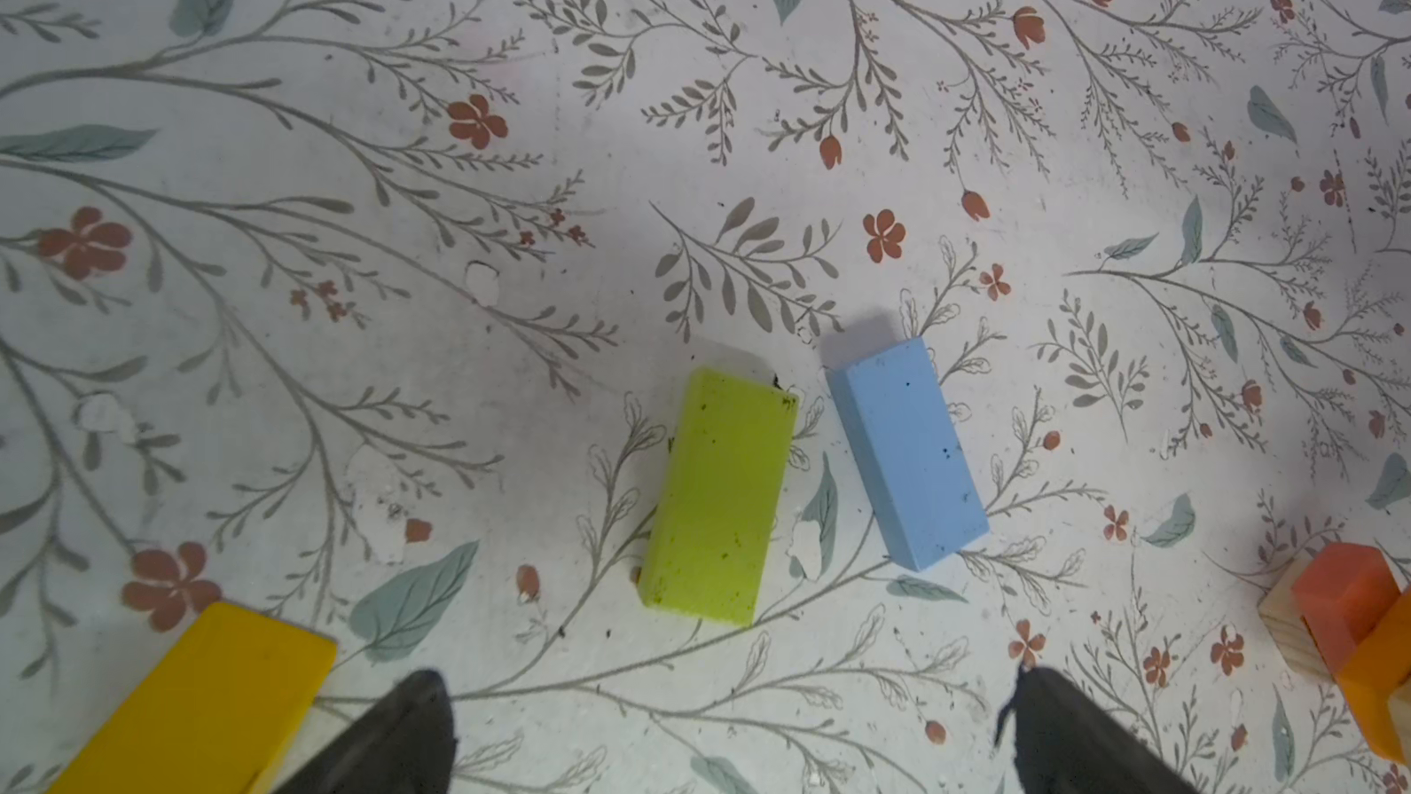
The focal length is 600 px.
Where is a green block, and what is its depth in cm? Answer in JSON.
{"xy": [710, 537], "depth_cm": 15.9}
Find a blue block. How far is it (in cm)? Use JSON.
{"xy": [888, 397], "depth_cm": 17.9}
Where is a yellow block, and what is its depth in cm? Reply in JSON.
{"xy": [172, 770], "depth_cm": 11.6}
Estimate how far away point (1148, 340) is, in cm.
23.1
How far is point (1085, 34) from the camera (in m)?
0.238
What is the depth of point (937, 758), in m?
0.187
